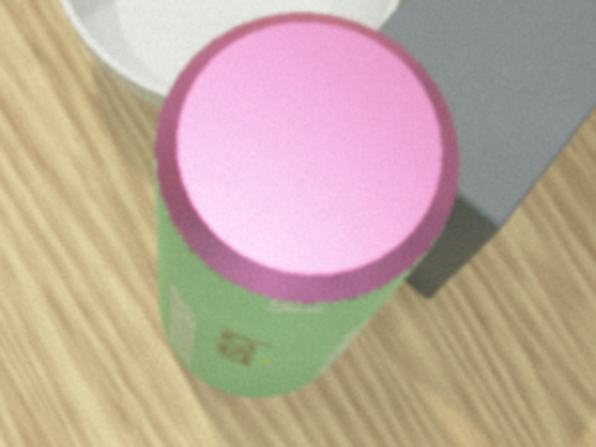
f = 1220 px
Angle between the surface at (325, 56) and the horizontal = 0 degrees
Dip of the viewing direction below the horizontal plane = 74 degrees
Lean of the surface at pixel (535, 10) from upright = 90 degrees
